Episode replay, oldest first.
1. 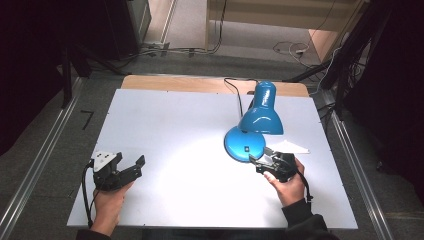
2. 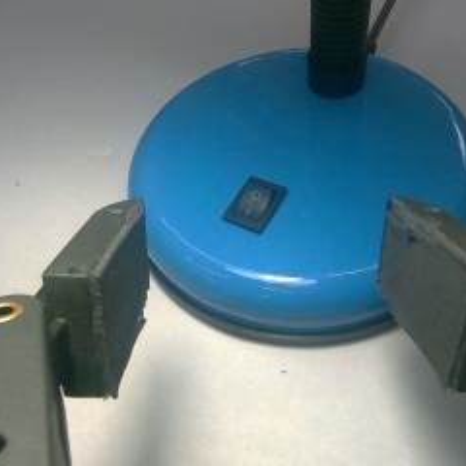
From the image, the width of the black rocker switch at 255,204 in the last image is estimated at 1.5 centimetres.
